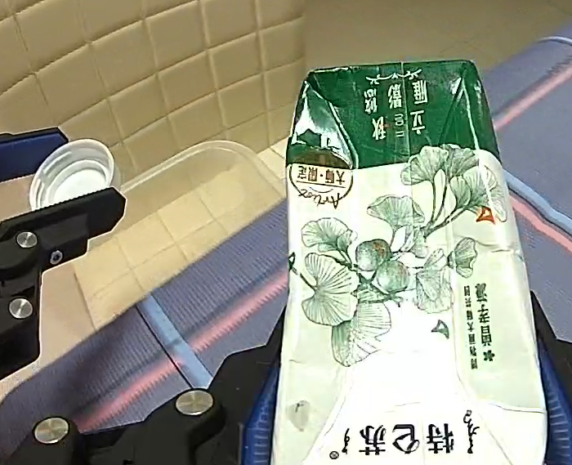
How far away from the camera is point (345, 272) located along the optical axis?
0.101m

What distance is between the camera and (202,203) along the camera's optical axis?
646 mm

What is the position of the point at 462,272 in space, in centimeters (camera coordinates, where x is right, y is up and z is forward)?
(3.4, -0.8, 9.5)

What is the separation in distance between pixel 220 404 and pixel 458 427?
0.135 ft

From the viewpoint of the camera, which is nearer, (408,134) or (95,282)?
(408,134)

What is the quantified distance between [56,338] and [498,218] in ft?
1.483

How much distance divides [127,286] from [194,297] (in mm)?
398

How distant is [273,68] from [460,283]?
54.6cm

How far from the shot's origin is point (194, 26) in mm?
502

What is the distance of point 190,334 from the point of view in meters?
0.204

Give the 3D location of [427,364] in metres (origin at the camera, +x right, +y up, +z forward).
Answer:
(0.025, -0.025, 0.088)

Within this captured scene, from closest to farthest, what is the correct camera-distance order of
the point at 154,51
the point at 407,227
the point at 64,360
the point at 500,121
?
the point at 407,227 < the point at 64,360 < the point at 500,121 < the point at 154,51

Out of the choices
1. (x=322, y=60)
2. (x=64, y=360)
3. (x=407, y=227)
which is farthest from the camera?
(x=322, y=60)

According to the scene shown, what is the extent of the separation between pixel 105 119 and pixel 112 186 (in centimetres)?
36.6

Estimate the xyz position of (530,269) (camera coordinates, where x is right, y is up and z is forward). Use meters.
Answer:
(0.107, -0.018, 0.204)

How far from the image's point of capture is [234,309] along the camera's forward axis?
209 mm

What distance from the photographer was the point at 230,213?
0.629 metres

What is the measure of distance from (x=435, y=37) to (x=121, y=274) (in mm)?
1436

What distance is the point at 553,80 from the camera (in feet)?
0.917

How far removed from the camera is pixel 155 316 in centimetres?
21.1

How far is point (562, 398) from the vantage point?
7.4cm

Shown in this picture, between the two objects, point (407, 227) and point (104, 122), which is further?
point (104, 122)

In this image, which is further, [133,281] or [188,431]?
[133,281]
